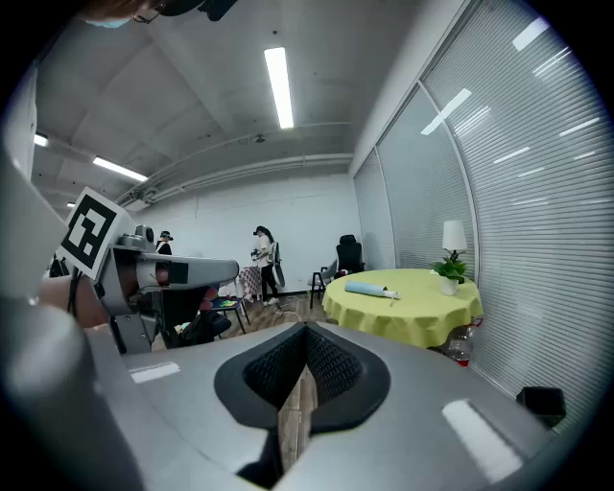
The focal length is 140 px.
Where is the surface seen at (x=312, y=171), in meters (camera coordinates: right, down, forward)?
(0.127, -1.759, 3.132)

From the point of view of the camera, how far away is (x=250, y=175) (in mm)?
3160

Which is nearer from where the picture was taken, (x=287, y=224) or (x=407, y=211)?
(x=407, y=211)

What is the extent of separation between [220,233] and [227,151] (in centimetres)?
193.2

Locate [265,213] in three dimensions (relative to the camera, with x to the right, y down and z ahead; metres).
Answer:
(-0.935, -0.757, 3.150)

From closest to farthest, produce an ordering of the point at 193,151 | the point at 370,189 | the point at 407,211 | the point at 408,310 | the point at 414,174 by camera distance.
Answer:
1. the point at 408,310
2. the point at 414,174
3. the point at 407,211
4. the point at 370,189
5. the point at 193,151

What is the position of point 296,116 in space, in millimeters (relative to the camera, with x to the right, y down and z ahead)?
(-198, -2618, 2322)

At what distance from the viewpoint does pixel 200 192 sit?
317.8 centimetres

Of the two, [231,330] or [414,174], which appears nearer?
[414,174]

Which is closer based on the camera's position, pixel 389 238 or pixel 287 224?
pixel 389 238

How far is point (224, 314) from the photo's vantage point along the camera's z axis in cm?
186.9

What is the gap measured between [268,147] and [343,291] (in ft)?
10.932

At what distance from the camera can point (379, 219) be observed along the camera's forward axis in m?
2.057

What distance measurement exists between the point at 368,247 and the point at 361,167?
1505mm

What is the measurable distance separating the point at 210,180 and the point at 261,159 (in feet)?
4.178

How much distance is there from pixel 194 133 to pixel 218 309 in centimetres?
355.3

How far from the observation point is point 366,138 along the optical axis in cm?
192.4

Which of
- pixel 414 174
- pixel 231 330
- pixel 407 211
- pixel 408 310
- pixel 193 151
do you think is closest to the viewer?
pixel 408 310

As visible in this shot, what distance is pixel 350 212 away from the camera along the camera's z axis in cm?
307.6

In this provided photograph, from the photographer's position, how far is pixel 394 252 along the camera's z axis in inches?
68.41

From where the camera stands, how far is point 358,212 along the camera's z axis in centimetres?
291.9

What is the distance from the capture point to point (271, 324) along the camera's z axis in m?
1.908

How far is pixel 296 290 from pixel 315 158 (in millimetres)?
2785
